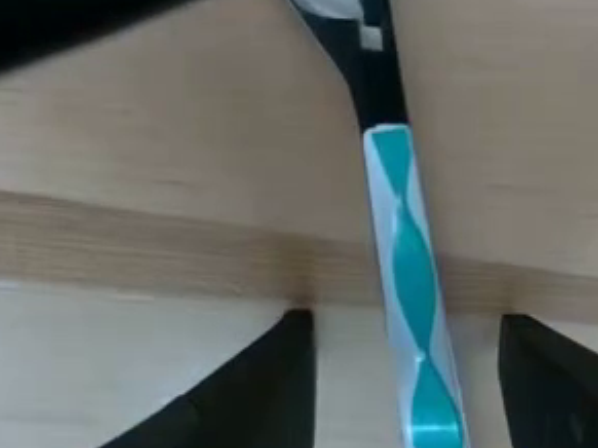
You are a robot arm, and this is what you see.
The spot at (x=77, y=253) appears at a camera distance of 0.13m.
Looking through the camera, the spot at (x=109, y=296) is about 0.13m away.
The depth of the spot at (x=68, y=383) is 0.14m.
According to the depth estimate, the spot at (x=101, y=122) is 0.11m from the camera.
